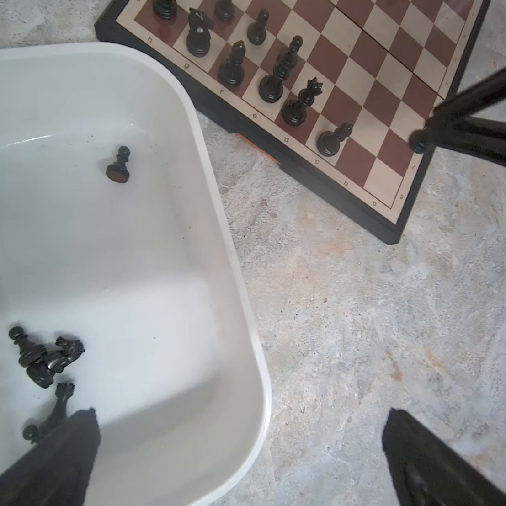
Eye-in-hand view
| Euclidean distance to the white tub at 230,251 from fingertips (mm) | 99 |
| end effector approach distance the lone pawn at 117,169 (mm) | 161 |
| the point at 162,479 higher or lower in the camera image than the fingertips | lower |
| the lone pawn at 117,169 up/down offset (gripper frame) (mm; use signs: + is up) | +37 |
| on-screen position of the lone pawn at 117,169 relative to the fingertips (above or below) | above |
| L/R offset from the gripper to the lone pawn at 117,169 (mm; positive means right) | -86 |
